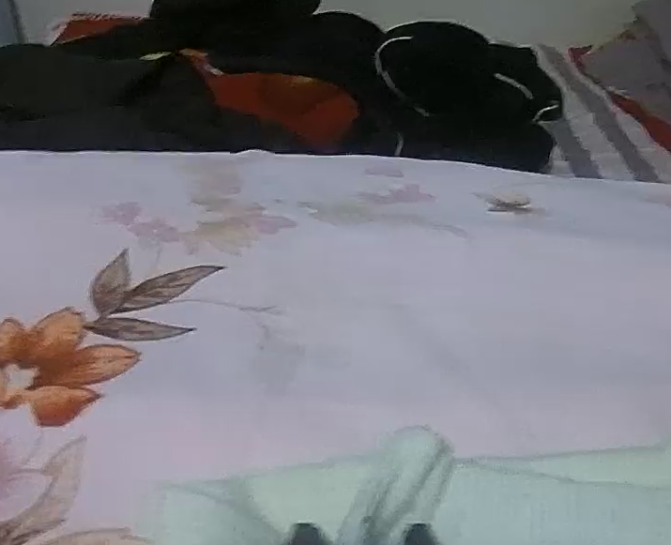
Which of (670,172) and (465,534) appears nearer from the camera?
(465,534)

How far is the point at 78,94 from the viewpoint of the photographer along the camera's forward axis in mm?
893

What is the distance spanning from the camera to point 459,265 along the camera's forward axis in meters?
0.262

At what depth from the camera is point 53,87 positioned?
88.8 cm

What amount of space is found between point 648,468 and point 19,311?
0.211 metres

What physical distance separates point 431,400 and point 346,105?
2.717 feet

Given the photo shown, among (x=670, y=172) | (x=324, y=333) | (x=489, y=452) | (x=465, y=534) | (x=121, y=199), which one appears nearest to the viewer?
(x=465, y=534)

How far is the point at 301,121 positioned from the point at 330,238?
0.708 metres

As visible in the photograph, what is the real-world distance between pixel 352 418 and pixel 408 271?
3.10 inches

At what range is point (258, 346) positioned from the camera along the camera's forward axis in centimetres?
21.9

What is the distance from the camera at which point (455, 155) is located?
944 millimetres

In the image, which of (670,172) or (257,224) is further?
(670,172)

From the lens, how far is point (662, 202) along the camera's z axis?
338mm

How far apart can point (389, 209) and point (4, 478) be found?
193 mm

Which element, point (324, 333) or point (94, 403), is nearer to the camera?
point (94, 403)

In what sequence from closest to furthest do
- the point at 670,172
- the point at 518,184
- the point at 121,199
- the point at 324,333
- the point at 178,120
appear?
the point at 324,333, the point at 121,199, the point at 518,184, the point at 178,120, the point at 670,172

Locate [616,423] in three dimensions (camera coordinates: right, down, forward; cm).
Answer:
(8.5, 4.4, 19.5)

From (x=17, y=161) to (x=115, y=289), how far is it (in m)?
0.151

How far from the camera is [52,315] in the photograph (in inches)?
8.96

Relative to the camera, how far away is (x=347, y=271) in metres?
0.255

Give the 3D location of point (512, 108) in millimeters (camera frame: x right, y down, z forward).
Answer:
(273, -263, 1051)

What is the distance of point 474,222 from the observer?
0.294m

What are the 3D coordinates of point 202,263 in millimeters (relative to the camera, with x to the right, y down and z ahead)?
(-50, -4, 257)
